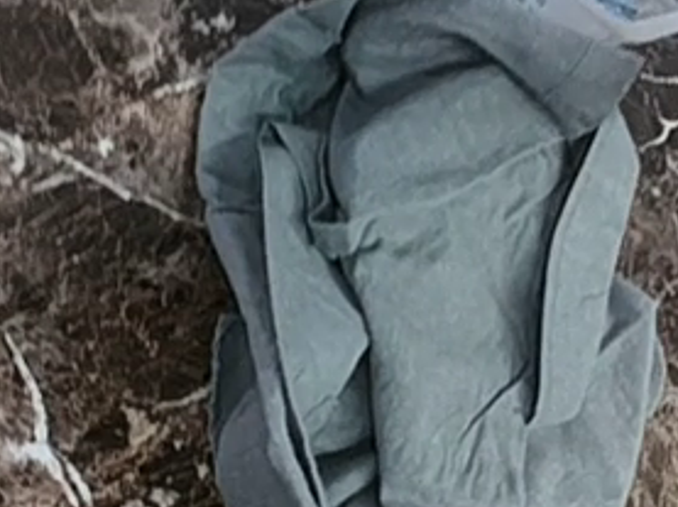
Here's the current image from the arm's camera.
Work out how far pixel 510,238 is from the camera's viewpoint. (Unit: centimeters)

about 38.2 centimeters

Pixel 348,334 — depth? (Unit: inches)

about 12.2 inches

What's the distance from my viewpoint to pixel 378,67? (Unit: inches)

about 14.7 inches

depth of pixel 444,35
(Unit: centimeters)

about 34.5 centimeters

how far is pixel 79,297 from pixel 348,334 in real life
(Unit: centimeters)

about 10.9 centimeters

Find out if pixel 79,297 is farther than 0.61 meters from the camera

nope

